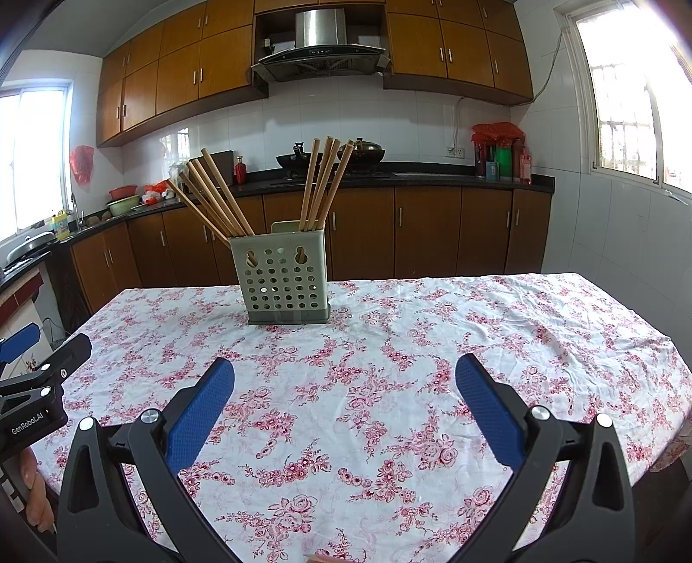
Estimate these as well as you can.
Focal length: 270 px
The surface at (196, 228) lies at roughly 1.48 m from the camera.
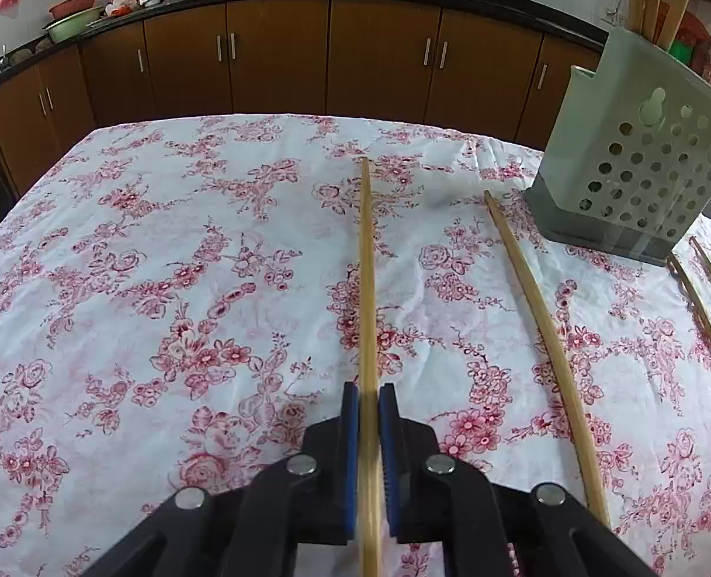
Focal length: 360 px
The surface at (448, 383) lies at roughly 0.13 m from the camera.
